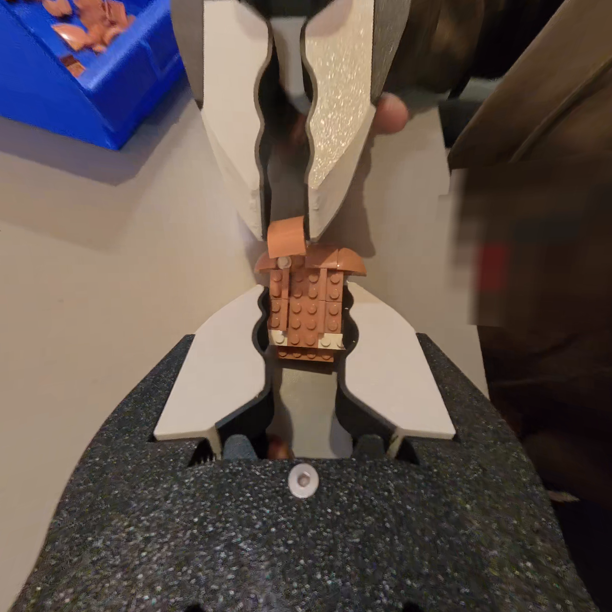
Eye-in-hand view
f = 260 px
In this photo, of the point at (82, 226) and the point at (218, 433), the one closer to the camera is the point at (218, 433).
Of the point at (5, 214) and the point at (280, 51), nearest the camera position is the point at (280, 51).
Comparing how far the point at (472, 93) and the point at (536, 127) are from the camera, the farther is the point at (472, 93).
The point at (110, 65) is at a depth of 163 mm.
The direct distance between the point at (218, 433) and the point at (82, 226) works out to 201 mm.
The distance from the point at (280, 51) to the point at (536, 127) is 169 mm.
